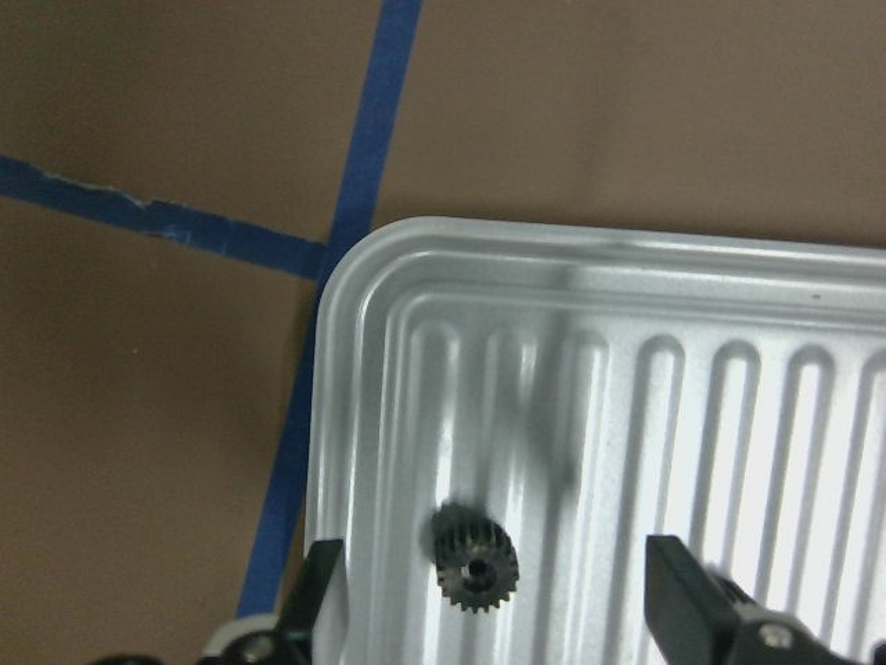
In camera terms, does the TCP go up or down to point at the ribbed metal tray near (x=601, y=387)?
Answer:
Up.
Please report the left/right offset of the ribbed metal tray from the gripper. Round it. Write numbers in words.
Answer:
Right three centimetres.
